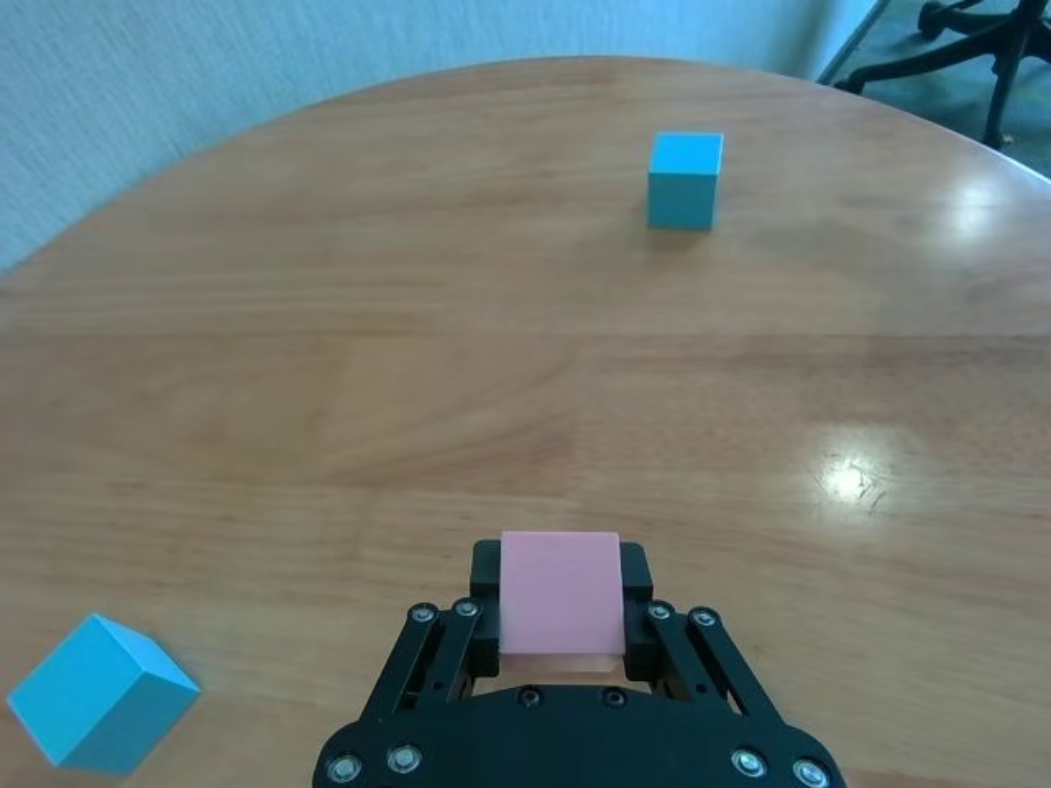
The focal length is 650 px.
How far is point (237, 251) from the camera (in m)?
0.342
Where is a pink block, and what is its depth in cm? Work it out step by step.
Location: (560, 578)
Endpoints: (501, 601), (621, 601)
Apparent size = 621 - 501 = 120 px
Actual size: about 2.8 cm
Depth = focal length * actual size / apparent size = 650 * 2.8 / 120 = 15.2 cm
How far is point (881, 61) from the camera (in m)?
1.623
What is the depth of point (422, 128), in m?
0.383
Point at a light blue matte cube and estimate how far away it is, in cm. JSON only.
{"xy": [100, 701], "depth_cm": 18.1}
